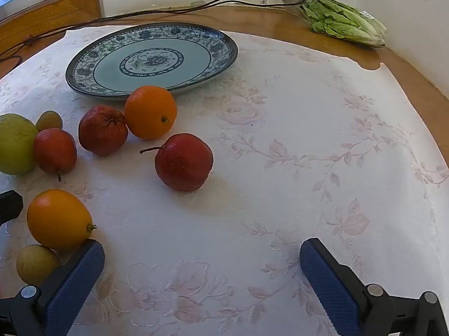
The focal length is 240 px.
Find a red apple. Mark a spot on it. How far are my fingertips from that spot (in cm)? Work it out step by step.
Where the fingertips would meet: pixel (204, 239), depth ≈ 12.9 cm
Red apple: pixel (183, 161), depth ≈ 11.7 cm
Ahead = object depth - fingertip depth = 11.7 - 12.9 = -1.2 cm
Right of the fingertips ≈ -1.0 cm
Down from the fingertips ≈ -4.3 cm
Straight-line distance = √(ahead² + right² + down²) = √((-1.2)² + (-1.0)² + (-4.3)²) = 4.6 cm
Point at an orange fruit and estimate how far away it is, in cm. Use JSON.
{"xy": [149, 111], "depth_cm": 13.9}
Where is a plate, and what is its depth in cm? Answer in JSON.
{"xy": [175, 56], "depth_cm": 23.2}
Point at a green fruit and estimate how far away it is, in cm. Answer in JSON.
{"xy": [10, 134], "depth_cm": 11.6}
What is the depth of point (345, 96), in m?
0.200
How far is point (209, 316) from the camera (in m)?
0.090
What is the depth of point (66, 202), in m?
0.099
